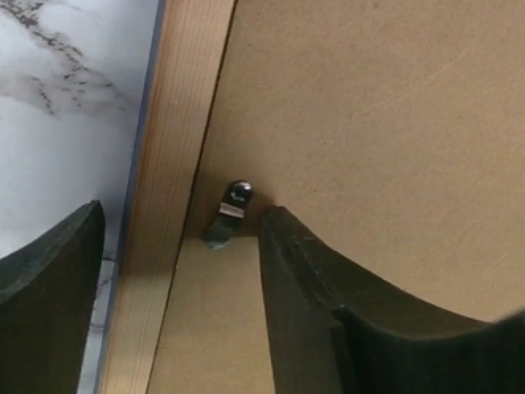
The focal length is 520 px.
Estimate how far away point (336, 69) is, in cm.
13.7
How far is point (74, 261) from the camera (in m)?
0.124
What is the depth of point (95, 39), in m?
0.132
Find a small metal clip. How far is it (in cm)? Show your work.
Location: (236, 200)
Opposite edges: (212, 248), (245, 181)
Apparent span = sqrt((245 - 212)^2 + (248 - 181)^2) = 75 px
Actual span ≈ 2.3 cm
Depth = focal length * actual span / apparent span = 520 * 2.3 / 75 = 15.9 cm
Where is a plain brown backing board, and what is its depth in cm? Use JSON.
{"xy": [421, 76], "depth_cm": 14.1}
